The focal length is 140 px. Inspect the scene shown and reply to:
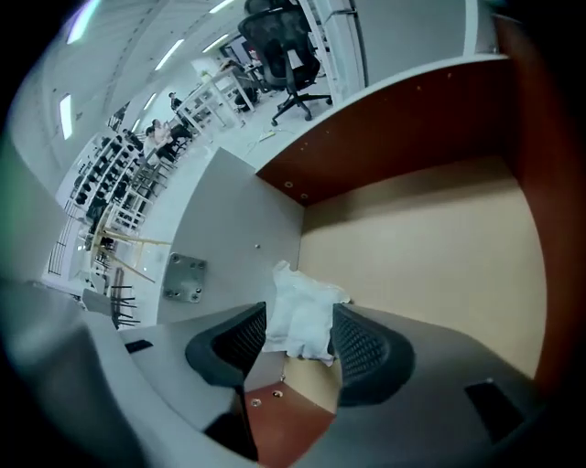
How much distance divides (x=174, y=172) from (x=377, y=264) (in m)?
3.693

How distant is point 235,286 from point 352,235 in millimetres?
153

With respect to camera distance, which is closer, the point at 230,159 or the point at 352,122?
the point at 352,122

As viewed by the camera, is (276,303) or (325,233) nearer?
(276,303)

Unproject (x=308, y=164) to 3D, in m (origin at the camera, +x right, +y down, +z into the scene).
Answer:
(0.016, -0.086, 0.152)

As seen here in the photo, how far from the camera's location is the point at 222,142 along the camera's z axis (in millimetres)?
1706

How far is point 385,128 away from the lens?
90 mm

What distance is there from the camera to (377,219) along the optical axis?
14.9cm

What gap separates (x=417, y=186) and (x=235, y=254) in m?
0.222

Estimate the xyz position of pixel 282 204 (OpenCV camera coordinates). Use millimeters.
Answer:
(-19, -51, 209)

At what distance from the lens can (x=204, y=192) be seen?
13.2cm

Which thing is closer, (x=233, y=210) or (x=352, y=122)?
(x=352, y=122)

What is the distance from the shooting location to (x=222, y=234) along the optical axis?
0.142 metres

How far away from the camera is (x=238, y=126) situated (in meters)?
1.709

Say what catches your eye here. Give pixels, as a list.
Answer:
- open wooden drawer (430, 246)

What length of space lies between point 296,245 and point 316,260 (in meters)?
0.042

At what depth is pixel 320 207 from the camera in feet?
0.697

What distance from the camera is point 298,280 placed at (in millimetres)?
166
